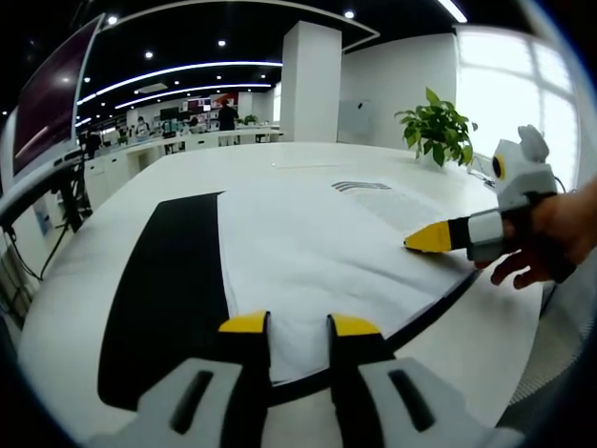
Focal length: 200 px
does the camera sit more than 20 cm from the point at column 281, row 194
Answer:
yep
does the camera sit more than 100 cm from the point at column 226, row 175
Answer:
nope
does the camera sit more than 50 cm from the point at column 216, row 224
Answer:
nope
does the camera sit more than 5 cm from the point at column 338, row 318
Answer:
yep
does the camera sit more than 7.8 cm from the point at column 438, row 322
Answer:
yep
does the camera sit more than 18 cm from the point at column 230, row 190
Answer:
yep
